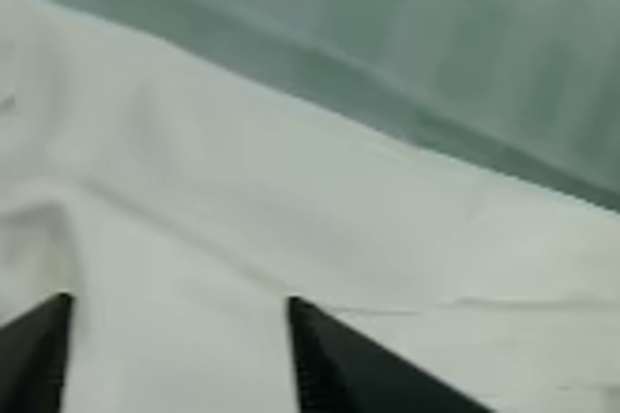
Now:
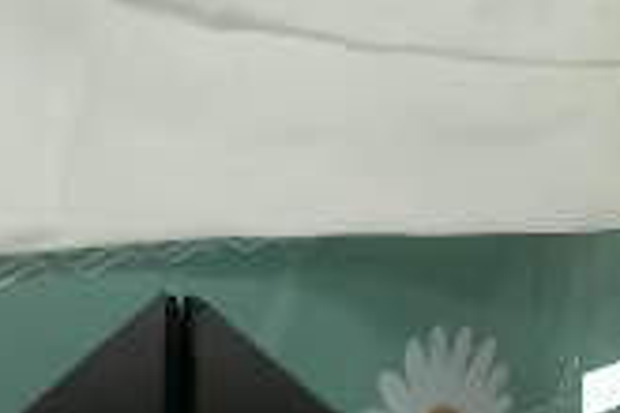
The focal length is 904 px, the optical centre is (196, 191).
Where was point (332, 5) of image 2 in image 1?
[482, 375]
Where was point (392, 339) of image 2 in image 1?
out of view
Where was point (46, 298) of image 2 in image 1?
out of view
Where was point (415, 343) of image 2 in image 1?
out of view
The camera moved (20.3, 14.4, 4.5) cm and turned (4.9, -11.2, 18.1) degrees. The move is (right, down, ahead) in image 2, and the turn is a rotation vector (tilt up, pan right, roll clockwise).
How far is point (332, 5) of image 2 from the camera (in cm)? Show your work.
In image 1: (482, 375)
Lens distortion: small
Corrected for the turn = (482, 375) rotated by (-4.9, 11.2, -18.1) degrees = (760, 338)
Disparity in x = 760 − 332 = 428 px
Pixels from centre = 760 − 196 = 564 px
Depth = (focal length × move right − pixels from centre × move ahead) ÷ disparity = (904 × 20.3 − 564 × 4.5) ÷ 428 = (18351.2 − 2538) ÷ 428 = 15813.2 ÷ 428 = 36.9 cm
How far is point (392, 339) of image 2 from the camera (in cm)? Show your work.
In image 1: out of view, so can't triangulate
Depth ≈ 40.4 cm
